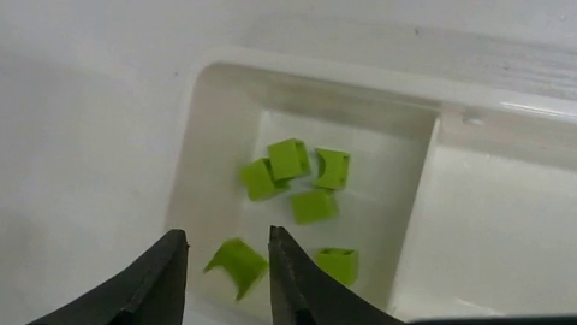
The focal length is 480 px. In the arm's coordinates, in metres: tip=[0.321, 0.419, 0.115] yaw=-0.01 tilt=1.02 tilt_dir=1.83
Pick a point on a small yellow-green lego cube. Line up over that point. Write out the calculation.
Small yellow-green lego cube: pixel (287, 155)
Spot straight below the gripper: (301, 231)
Offset right in the image ≈ 0.001 m
Offset up in the image ≈ 0.033 m
Image right, in the arm's axes = (cos(yaw), sin(yaw)) = (cos(-0.01), sin(-0.01)) = (1.000, -0.010)
Image up, in the arm's axes = (-sin(yaw), cos(yaw)) = (0.010, 1.000)
Move = offset right · image right + offset up · image up = 0.001 · (1.000, -0.010) + 0.033 · (0.010, 1.000) = (0.001, 0.033) m
Target = tip + move = (0.321, 0.419) + (0.001, 0.033) = (0.322, 0.452) m
Distance to move = √(0.001² + 0.033²) = 0.033 m
Lined up before moving (within 0.02 m)? 0.033 ≥ 0.02, so no
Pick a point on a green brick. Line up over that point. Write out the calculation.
Green brick: pixel (311, 206)
Spot straight below the gripper: (301, 231)
Offset right in the image ≈ 0.010 m
Offset up in the image ≈ 0.011 m
Image right, in the arm's axes = (cos(yaw), sin(yaw)) = (cos(-0.01), sin(-0.01)) = (1.000, -0.010)
Image up, in the arm's axes = (-sin(yaw), cos(yaw)) = (0.010, 1.000)
Move = offset right · image right + offset up · image up = 0.010 · (1.000, -0.010) + 0.011 · (0.010, 1.000) = (0.010, 0.011) m
Target = tip + move = (0.321, 0.419) + (0.010, 0.011) = (0.331, 0.430) m
Distance to move = √(0.010² + 0.011²) = 0.015 m
Lined up before moving (within 0.02 m)? 0.015 < 0.02, so yes
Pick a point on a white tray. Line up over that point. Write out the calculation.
White tray: pixel (483, 200)
Spot straight below the gripper: (301, 231)
Offset right in the image ≈ 0.078 m
Offset up in the image ≈ 0.013 m
Image right, in the arm's axes = (cos(yaw), sin(yaw)) = (cos(-0.01), sin(-0.01)) = (1.000, -0.010)
Image up, in the arm's axes = (-sin(yaw), cos(yaw)) = (0.010, 1.000)
Move = offset right · image right + offset up · image up = 0.078 · (1.000, -0.010) + 0.013 · (0.010, 1.000) = (0.078, 0.012) m
Target = tip + move = (0.321, 0.419) + (0.078, 0.012) = (0.399, 0.431) m
Distance to move = √(0.078² + 0.012²) = 0.079 m
Lined up before moving (within 0.02 m)? 0.079 ≥ 0.02, so no
